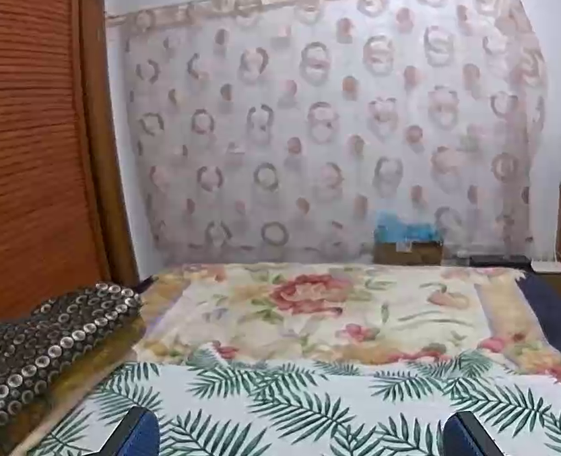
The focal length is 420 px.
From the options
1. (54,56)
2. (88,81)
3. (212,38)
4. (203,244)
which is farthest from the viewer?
(203,244)

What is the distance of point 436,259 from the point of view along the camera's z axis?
1893 mm

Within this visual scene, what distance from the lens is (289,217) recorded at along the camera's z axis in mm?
2279

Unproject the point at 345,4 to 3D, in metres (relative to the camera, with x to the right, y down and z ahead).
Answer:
(0.317, -1.198, 1.948)

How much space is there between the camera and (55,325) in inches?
18.20

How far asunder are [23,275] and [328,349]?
89.6 centimetres

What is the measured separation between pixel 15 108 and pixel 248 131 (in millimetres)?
1350

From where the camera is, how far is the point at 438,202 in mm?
2080

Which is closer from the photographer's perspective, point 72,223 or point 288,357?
point 288,357

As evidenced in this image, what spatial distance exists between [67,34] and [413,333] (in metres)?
1.495

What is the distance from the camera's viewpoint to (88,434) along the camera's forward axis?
37.0cm

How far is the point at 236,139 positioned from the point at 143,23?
95.9 cm

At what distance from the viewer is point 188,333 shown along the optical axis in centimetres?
115.5

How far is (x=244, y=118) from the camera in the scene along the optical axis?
7.234 ft

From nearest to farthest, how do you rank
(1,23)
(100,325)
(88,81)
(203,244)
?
(100,325)
(1,23)
(88,81)
(203,244)

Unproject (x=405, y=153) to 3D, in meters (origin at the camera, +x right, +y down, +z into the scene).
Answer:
(0.642, -0.401, 2.076)

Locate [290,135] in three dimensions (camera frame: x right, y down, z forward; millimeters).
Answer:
(50, -499, 2182)

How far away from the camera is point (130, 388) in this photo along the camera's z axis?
456 millimetres

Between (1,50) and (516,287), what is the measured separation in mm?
1805

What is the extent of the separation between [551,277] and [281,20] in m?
1.980

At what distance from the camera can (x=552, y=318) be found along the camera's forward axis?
101.0 cm

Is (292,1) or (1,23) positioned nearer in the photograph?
(1,23)

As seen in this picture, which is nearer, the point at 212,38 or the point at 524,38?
the point at 524,38
